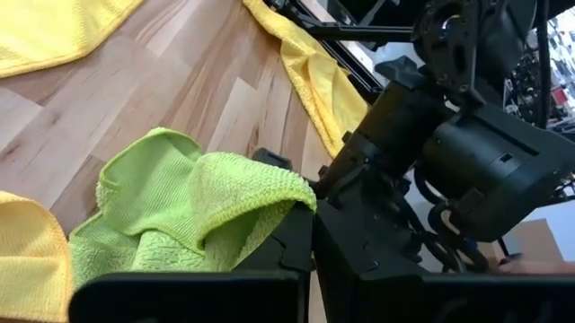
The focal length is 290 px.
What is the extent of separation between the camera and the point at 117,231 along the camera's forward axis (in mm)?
224

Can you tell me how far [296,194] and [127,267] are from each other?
0.608ft

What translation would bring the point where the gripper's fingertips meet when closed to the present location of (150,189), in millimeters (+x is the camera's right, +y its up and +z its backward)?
(-127, -2, -134)

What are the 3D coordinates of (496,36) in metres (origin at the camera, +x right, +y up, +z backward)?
(0.129, 0.080, -0.179)

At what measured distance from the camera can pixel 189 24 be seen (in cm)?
36.3

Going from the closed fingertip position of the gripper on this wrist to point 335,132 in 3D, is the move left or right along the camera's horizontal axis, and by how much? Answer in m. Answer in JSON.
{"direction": "right", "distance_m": 0.064}

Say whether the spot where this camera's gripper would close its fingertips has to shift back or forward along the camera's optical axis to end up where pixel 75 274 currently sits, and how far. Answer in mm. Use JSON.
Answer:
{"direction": "forward", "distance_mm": 84}

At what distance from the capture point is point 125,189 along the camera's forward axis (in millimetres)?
230

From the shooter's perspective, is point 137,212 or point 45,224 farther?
point 137,212

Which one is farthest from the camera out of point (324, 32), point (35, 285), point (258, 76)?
point (324, 32)

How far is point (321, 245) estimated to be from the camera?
8.6 centimetres

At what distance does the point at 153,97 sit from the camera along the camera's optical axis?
0.960ft

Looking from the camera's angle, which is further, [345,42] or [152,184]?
[345,42]

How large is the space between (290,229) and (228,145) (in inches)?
10.48

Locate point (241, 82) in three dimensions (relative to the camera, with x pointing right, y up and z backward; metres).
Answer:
(-0.064, 0.108, -0.385)

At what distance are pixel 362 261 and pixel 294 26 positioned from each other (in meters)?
0.511

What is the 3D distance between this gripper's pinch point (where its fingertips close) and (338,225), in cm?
2.8

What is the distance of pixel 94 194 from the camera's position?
0.228m

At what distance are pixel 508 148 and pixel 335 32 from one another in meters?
0.444

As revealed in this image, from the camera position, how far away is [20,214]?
0.612 feet

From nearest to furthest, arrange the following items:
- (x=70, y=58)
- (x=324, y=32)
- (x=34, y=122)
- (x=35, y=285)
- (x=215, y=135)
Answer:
(x=35, y=285)
(x=34, y=122)
(x=70, y=58)
(x=215, y=135)
(x=324, y=32)

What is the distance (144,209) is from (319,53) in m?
0.401

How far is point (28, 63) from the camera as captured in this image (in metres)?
0.227

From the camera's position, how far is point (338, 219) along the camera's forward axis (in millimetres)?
87

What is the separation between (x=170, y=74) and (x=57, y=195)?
16.5 cm

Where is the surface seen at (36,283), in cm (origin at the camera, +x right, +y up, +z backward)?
(-16.0, -7.5, -18.1)

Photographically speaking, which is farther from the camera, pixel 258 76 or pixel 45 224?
pixel 258 76
